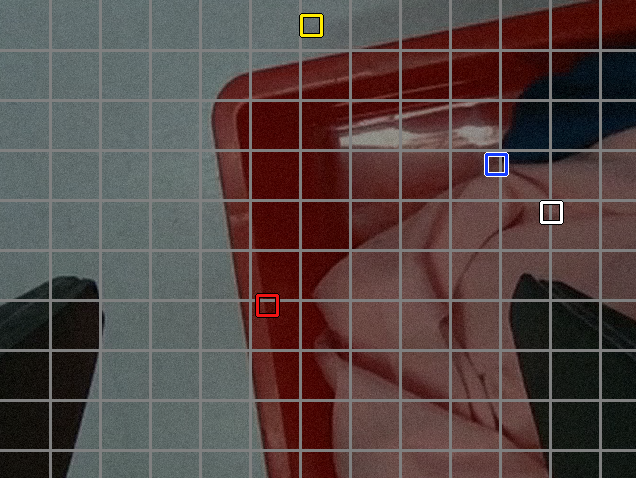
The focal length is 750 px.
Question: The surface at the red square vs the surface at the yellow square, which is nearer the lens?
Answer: surface at the red square

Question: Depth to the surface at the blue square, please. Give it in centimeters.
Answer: 35.9

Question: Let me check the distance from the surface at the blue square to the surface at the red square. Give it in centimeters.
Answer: 12.9

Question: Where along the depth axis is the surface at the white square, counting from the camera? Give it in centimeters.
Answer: 31.0

